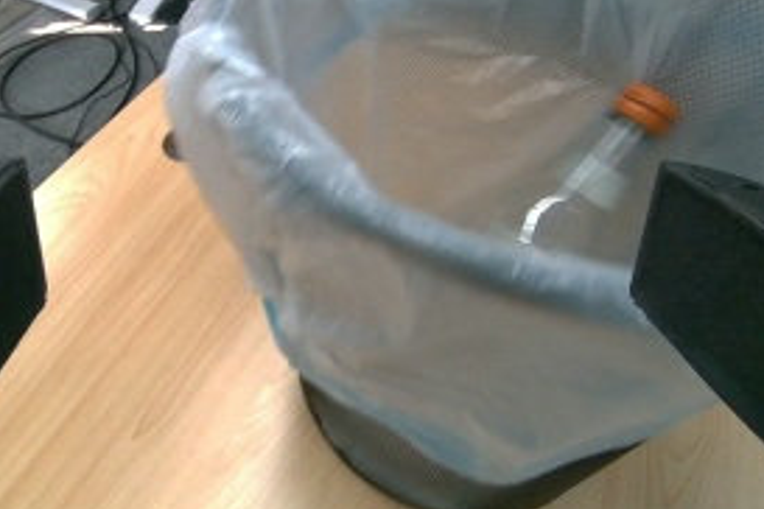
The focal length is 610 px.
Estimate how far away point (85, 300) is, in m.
0.44
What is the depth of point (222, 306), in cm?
43.3
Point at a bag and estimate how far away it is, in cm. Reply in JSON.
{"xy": [547, 76], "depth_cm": 31.3}
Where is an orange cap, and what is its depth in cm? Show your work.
Location: (645, 110)
Edge pixels: (619, 92), (673, 122)
Size in the image = √((673 - 619)² + (122 - 92)²) = 62 px
Real size ≈ 2.8 cm
Depth = focal length × real size / size in the image = 610 × 2.8 / 62 = 27.5 cm
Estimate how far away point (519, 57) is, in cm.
31.5
